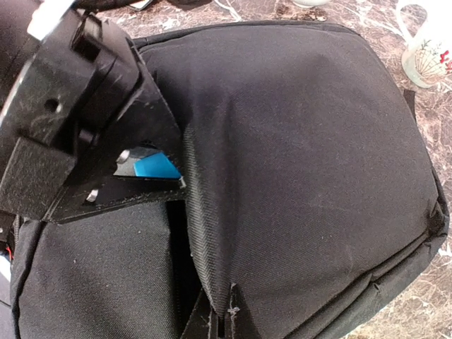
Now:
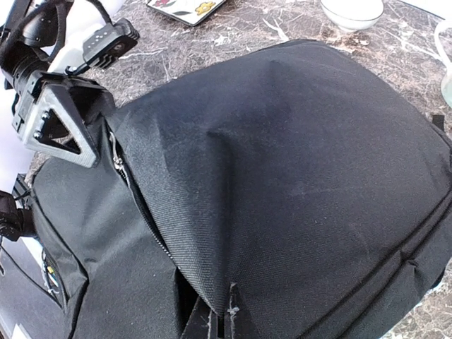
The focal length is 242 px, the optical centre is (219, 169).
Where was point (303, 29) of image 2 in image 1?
[256, 7]
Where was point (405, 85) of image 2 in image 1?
hidden
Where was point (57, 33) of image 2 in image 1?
moved
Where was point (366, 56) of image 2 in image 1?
hidden
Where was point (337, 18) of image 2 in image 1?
out of view
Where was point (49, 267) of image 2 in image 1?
hidden
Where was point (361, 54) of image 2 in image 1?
hidden
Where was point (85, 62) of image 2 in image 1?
moved
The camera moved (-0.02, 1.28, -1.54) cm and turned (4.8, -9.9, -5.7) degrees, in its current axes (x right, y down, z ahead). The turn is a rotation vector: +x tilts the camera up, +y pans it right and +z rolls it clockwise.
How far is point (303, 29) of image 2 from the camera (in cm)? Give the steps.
Match in image 1: (256, 7)
Lens distortion: too large to triangulate
Depth by eye ≈ 36.6 cm
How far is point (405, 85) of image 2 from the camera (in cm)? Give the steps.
Match in image 1: hidden, so can't triangulate
Depth by eye ≈ 29.1 cm
